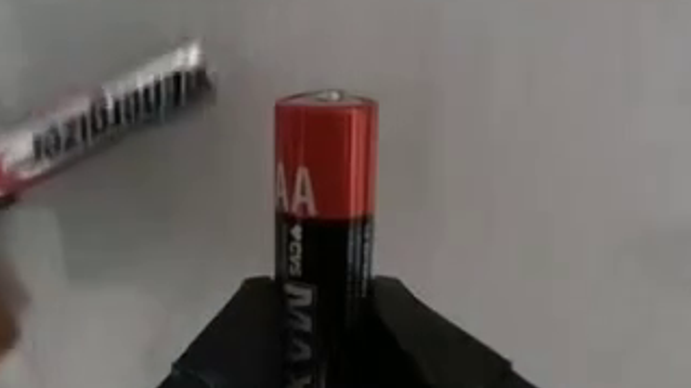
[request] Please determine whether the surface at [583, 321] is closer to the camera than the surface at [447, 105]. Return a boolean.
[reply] False
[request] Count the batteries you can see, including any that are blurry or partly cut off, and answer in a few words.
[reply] Two batteries.
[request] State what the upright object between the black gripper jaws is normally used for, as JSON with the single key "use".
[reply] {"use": "powering small electronic devices"}
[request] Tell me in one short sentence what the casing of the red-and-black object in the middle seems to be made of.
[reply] It seems to be made of metal with a shiny printed covering.
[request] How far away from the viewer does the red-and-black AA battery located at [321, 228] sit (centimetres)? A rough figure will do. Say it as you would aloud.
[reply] Nine centimetres
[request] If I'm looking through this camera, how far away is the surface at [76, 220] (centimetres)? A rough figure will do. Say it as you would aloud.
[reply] Twelve centimetres
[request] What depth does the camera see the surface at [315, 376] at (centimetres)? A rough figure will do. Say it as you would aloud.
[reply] Nine centimetres
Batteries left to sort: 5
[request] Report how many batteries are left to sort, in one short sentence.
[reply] There are 5 batteries left to sort.
